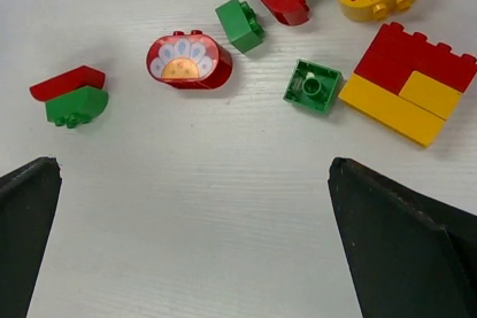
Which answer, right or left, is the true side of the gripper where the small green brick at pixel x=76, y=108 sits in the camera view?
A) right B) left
B
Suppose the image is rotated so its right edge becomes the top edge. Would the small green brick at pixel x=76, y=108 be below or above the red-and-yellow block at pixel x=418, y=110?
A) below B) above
A
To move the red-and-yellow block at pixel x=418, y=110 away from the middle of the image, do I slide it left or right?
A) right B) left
A
